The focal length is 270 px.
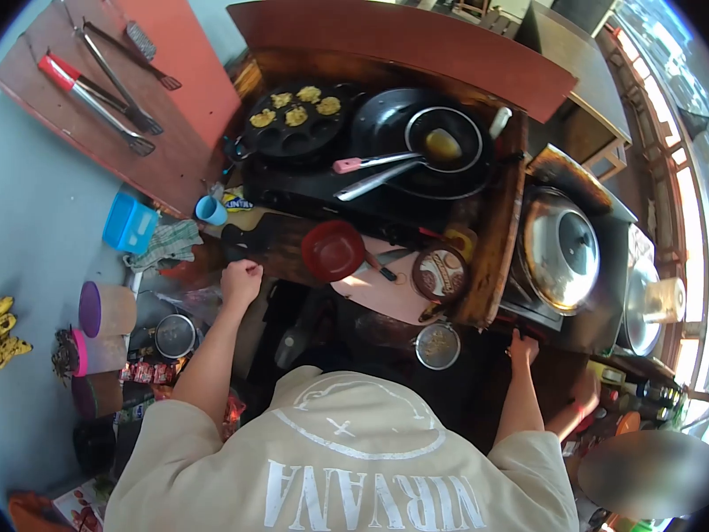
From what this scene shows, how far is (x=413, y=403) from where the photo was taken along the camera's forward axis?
388mm

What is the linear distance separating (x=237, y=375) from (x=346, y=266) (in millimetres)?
941

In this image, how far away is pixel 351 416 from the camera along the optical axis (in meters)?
0.304

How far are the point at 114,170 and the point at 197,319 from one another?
658 millimetres

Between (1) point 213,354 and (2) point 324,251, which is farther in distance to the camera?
(2) point 324,251

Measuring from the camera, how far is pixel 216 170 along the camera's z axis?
2.375 feet

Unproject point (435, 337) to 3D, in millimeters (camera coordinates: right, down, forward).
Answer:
(202, 177, 644)

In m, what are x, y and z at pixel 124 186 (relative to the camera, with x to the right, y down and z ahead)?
(-0.580, -0.209, 0.485)

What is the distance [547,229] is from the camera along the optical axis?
0.537 metres

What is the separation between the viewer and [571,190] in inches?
20.85

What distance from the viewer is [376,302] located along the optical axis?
0.717 metres

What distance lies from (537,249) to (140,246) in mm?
978

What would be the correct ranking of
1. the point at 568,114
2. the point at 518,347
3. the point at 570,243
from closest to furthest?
the point at 570,243, the point at 518,347, the point at 568,114

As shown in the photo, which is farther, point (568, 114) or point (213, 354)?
point (568, 114)

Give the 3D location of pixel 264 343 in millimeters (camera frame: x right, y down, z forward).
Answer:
(-426, 369, 1218)

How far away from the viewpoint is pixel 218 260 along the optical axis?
0.973 m

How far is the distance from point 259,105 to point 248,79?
0.489ft

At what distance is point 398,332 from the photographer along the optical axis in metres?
0.832

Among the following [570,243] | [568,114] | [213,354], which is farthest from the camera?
[568,114]

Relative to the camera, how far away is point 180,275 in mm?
743

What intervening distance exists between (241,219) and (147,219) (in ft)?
0.944

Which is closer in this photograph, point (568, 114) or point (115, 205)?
point (115, 205)

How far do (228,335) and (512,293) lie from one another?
699 millimetres
